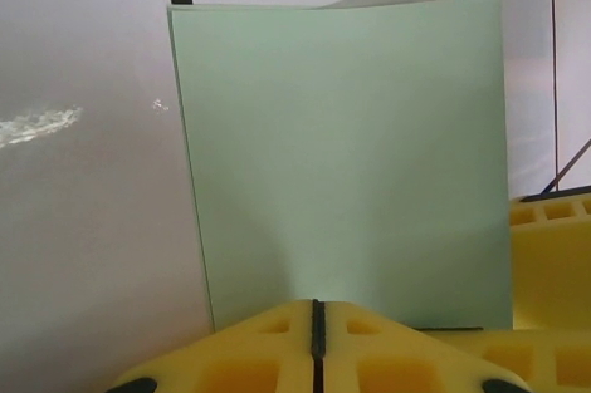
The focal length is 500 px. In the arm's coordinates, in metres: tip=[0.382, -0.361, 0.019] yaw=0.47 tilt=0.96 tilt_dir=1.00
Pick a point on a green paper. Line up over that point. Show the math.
Green paper: at (346, 127)
Spot straight below the gripper: (286, 313)
Gap right in the picture ≈ 0.015 m
Gap up in the picture ≈ 0.037 m
Picture right, in the arm's axes = (cos(yaw), sin(yaw)) = (cos(0.47), sin(0.47)) = (0.892, 0.453)
Picture up, in the arm's axes = (-sin(yaw), cos(yaw)) = (-0.453, 0.892)
Move = gap right × picture right + gap up × picture up = 0.015 × (0.892, 0.453) + 0.037 × (-0.453, 0.892) = (-0.003, 0.040) m
Goal = tip + move = (0.382, -0.361) + (-0.003, 0.040) = (0.379, -0.321) m
Distance to move = √((-0.003)² + 0.040²) = 0.040 m
Lined up to begin with (within 0.02 m)? 0.040 ≥ 0.02, so no
